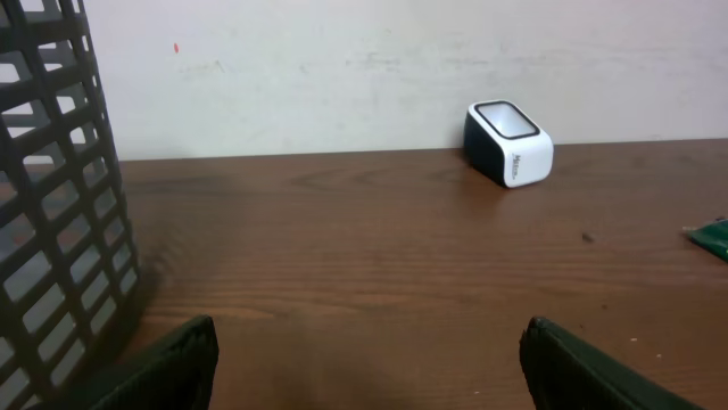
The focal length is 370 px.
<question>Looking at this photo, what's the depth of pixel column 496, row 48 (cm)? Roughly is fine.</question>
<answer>56 cm</answer>
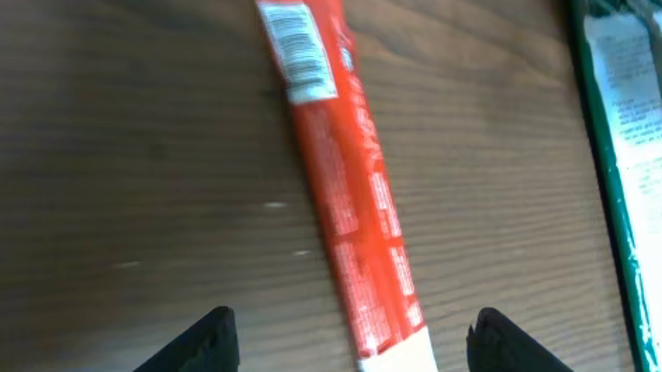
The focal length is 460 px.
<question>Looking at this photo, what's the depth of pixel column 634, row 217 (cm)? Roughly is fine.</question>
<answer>22 cm</answer>
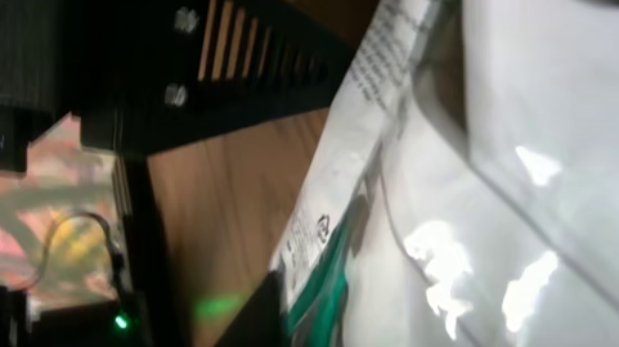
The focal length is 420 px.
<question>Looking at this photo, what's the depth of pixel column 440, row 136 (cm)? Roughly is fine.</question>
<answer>12 cm</answer>
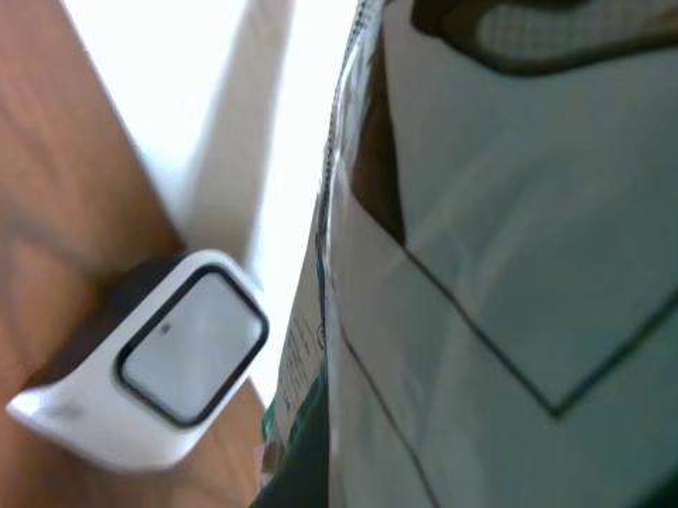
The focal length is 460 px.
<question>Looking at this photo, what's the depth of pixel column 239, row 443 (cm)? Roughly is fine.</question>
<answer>39 cm</answer>
